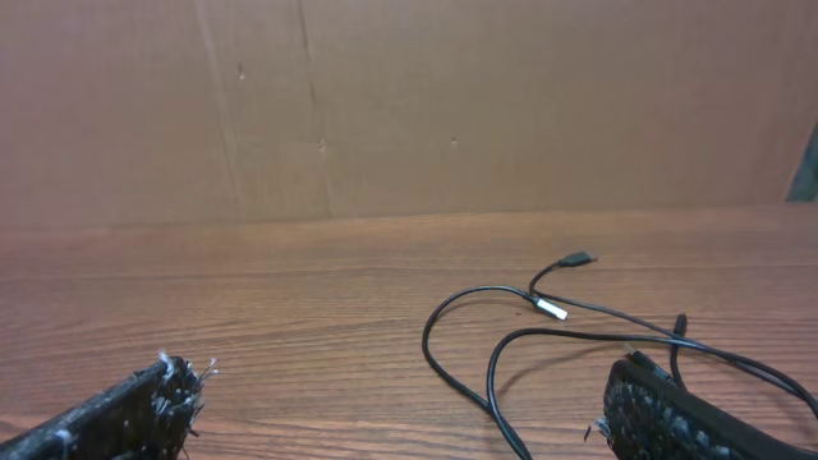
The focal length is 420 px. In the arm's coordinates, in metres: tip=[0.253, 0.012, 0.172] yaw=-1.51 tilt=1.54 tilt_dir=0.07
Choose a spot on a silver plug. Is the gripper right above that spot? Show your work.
Silver plug: at (550, 307)
Spot straight below the gripper: below the image
Offset right in the image ≈ 0.125 m
Offset up in the image ≈ 0.259 m
Image right, in the arm's axes = (cos(yaw), sin(yaw)) = (cos(-1.51), sin(-1.51)) = (0.061, -0.998)
Image up, in the arm's axes = (-sin(yaw), cos(yaw)) = (0.998, 0.061)
Move = offset right × image right + offset up × image up = 0.125 × (0.061, -0.998) + 0.259 × (0.998, 0.061) = (0.266, -0.109) m
Goal = tip + move = (0.253, 0.012) + (0.266, -0.109) = (0.519, -0.097) m
Distance to move = √(0.266² + (-0.109)²) = 0.287 m
Lined up (within 0.02 m)? 0.287 ≥ 0.02, so no
